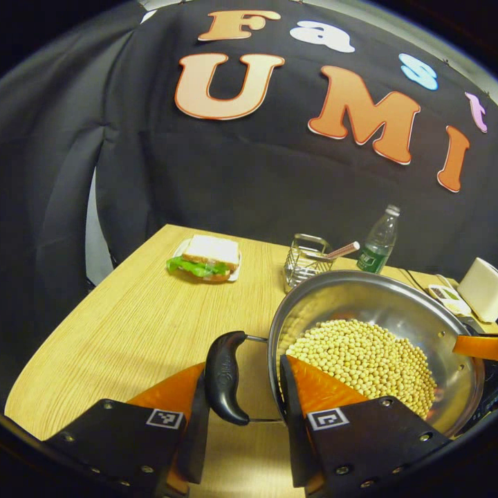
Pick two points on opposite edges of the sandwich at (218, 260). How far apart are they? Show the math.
Real span ≈ 10.6 cm
Edge pixels: (182, 251), (238, 265)
Span in pixels = √((238 - 182)² + (265 - 251)²) = 58 px
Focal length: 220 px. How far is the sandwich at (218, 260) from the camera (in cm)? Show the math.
Distance from the camera = focal length · real span / span in pixels = 220 · 10.6 / 58 = 40.2 cm
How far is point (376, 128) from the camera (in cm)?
47.9
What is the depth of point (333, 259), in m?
0.378
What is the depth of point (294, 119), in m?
0.515
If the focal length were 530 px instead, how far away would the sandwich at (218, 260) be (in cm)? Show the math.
Distance from the camera = focal length · real span / span in pixels = 530 · 10.6 / 58 = 96.9 cm
